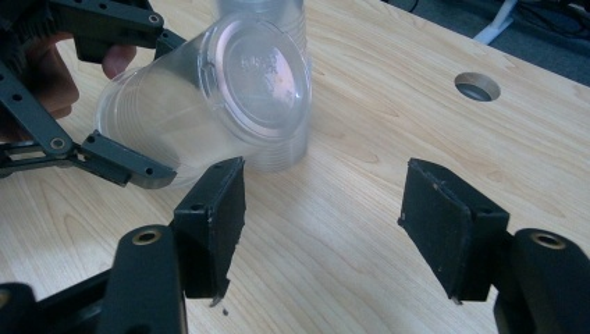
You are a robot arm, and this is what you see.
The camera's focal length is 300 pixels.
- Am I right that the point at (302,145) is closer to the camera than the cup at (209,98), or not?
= no
